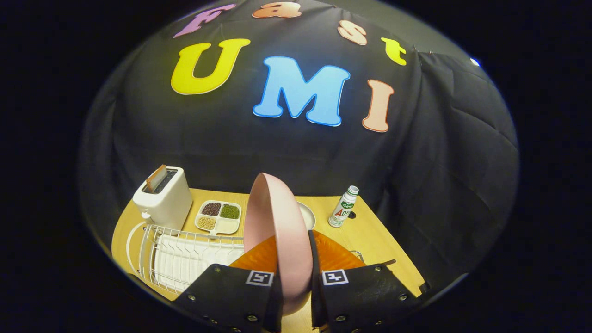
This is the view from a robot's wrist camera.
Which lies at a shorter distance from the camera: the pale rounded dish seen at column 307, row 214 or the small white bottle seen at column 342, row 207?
the small white bottle

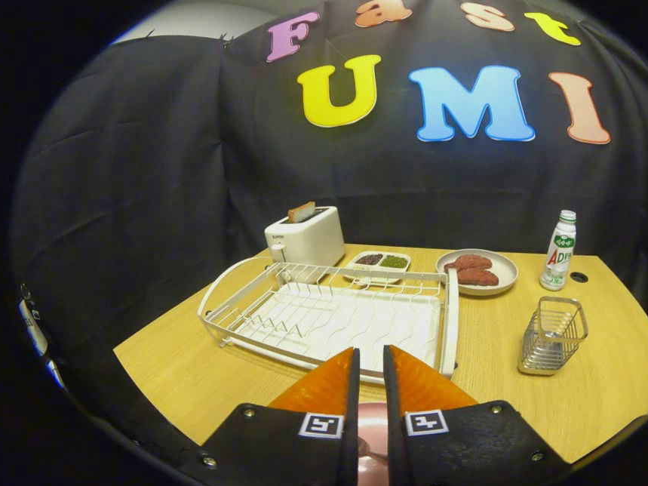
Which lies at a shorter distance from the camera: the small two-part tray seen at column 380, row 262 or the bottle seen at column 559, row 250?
the bottle

